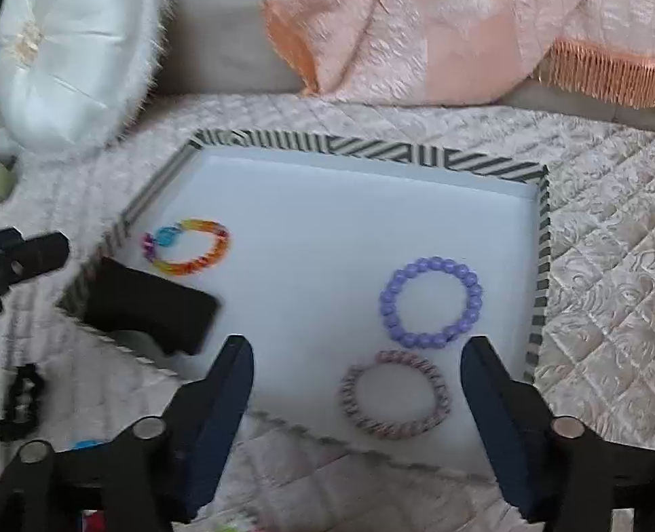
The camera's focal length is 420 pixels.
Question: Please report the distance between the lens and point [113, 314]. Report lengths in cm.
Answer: ~26.8 centimetres

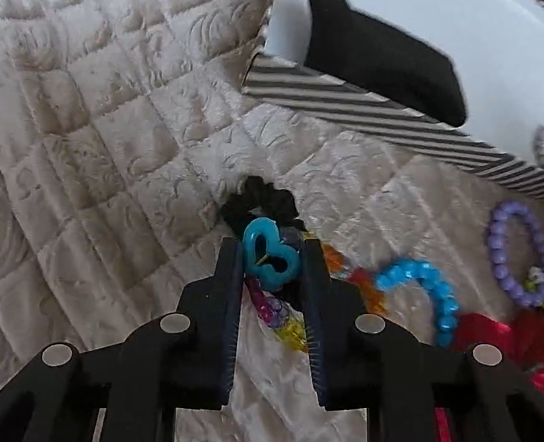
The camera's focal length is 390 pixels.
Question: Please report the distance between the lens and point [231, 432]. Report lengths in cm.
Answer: ~15.1 centimetres

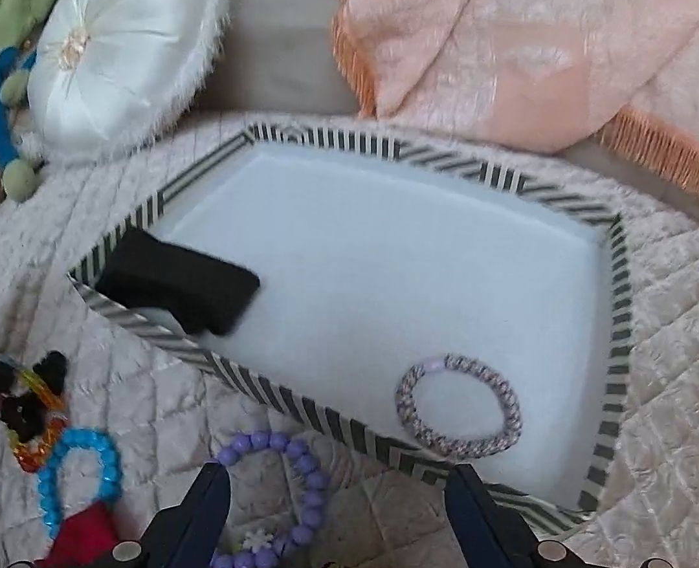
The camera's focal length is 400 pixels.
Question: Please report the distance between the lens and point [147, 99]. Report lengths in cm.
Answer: ~41.1 centimetres

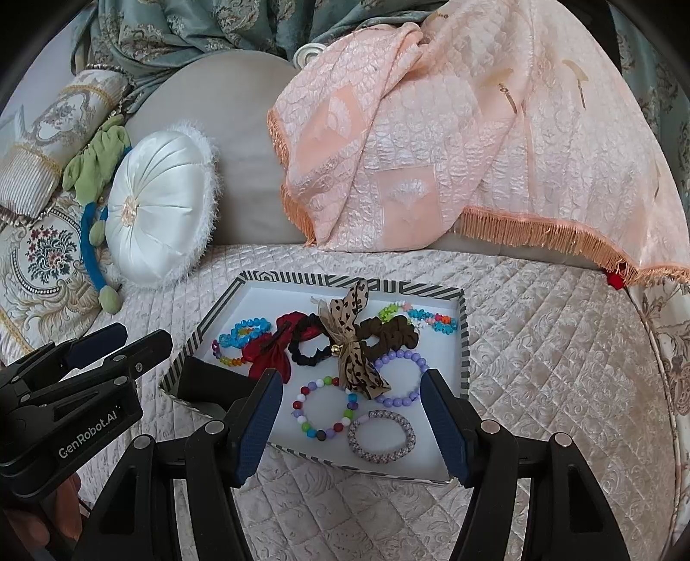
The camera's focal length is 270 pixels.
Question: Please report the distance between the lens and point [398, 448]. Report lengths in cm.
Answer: ~21.7 centimetres

